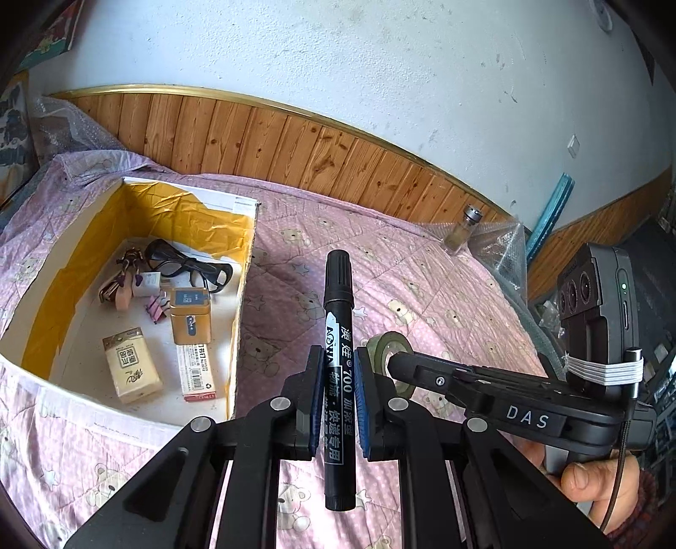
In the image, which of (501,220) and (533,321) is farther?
(501,220)

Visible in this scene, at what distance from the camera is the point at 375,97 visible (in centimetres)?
52.9

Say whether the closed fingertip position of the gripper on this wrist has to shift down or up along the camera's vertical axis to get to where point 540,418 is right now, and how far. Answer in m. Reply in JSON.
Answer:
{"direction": "down", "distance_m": 0.018}

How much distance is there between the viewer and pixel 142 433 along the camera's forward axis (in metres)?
0.169

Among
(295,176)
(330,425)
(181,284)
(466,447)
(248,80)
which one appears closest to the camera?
(466,447)

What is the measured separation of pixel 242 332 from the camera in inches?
12.65

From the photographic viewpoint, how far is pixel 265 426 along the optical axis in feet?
0.227

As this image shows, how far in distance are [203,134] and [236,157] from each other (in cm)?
11.1

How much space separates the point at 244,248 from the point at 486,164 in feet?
2.669

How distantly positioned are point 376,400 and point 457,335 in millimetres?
493

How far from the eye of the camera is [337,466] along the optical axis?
90 mm

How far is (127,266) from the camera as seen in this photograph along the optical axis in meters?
0.275

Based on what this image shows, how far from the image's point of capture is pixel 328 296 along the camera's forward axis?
135 mm

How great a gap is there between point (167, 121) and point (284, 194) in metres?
0.389

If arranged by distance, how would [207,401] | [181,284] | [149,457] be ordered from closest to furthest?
[149,457] → [207,401] → [181,284]

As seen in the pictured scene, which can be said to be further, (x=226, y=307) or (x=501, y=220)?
(x=501, y=220)

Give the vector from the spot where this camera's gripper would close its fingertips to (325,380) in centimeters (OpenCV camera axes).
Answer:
(-0.5, 0.8, -1.9)

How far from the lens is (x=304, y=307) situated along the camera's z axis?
399 mm

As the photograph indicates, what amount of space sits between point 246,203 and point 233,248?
0.083m

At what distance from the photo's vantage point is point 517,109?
55.8 cm

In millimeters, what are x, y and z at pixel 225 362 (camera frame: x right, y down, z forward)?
(-134, 91, 281)

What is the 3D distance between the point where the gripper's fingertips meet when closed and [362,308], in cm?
32.0

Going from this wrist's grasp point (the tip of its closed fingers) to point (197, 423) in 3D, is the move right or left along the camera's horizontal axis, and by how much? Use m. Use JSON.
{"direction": "left", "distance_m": 0.045}

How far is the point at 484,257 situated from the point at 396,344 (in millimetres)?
992

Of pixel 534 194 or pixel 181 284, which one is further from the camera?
pixel 534 194

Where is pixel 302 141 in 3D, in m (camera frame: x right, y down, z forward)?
(-0.089, -0.366, 0.582)

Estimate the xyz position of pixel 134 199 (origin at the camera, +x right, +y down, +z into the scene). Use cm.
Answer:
(-30.3, -12.9, 28.3)
